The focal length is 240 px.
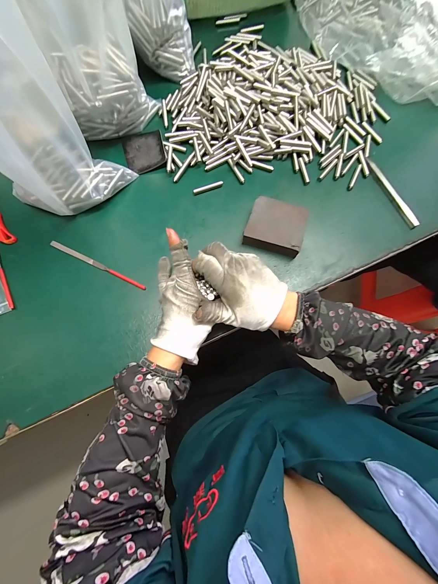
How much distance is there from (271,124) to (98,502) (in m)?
0.529

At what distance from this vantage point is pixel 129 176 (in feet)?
1.244

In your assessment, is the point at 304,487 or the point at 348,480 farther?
the point at 304,487

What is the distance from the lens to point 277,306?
11.14 inches

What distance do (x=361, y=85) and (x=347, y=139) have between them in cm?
13.2

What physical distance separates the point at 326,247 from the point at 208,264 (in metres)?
0.200

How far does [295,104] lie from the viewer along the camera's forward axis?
397 mm

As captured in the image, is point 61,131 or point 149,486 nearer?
point 149,486

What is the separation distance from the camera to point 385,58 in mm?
424

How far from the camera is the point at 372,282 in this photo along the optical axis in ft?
3.284

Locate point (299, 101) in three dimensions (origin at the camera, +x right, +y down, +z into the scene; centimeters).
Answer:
(13.6, -32.2, 40.7)

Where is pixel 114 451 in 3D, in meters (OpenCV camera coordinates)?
(-0.102, 0.154, 0.233)

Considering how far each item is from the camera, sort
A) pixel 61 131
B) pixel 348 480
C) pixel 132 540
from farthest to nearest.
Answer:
pixel 61 131, pixel 132 540, pixel 348 480

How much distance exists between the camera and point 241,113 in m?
0.387

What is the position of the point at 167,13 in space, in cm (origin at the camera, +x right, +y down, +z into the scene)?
(-7.8, -41.9, 36.2)

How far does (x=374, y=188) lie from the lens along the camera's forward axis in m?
0.386

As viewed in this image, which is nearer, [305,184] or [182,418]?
[305,184]

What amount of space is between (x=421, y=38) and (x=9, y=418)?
819 mm

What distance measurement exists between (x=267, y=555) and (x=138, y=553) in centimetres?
12.1

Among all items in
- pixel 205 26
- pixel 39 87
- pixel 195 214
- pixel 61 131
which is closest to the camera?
pixel 39 87

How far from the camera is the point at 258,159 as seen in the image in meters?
0.390

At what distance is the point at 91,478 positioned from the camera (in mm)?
226

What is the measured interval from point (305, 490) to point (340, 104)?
0.554 meters
